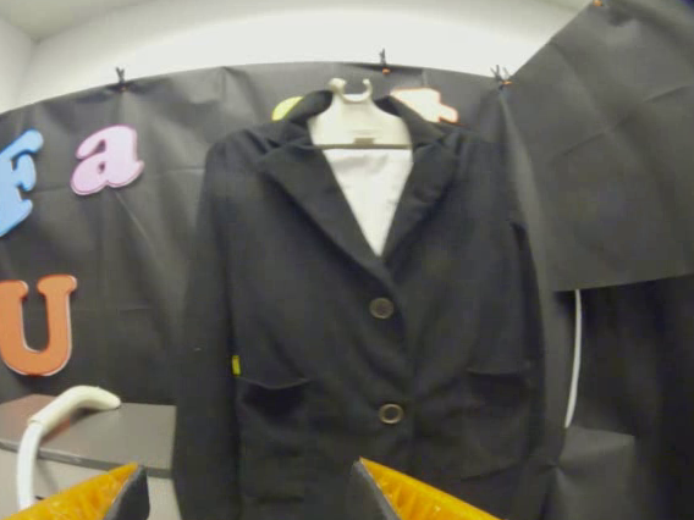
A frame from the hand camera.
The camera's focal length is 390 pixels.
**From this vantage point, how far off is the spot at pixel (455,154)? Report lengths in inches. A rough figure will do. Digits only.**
20

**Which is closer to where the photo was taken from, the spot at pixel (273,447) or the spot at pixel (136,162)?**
spot at pixel (273,447)

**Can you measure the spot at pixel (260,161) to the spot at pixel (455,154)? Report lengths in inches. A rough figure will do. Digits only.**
10

